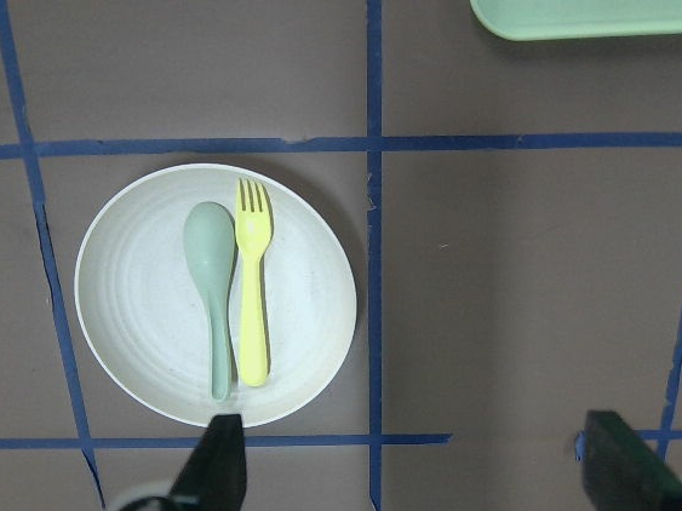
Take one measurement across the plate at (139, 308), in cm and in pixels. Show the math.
Physical size ≈ 19.7 cm
Edge pixels: (75, 294), (355, 294)
Size in pixels = 355 - 75 = 280 px
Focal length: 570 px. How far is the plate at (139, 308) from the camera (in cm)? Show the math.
Distance = focal length × physical size / size in pixels = 570 × 19.7 / 280 = 40.1 cm
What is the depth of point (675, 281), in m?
0.425
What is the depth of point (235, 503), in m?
0.134
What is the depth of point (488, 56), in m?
0.375
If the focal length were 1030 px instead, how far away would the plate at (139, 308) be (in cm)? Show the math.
Distance = focal length × physical size / size in pixels = 1030 × 19.7 / 280 = 72.5 cm
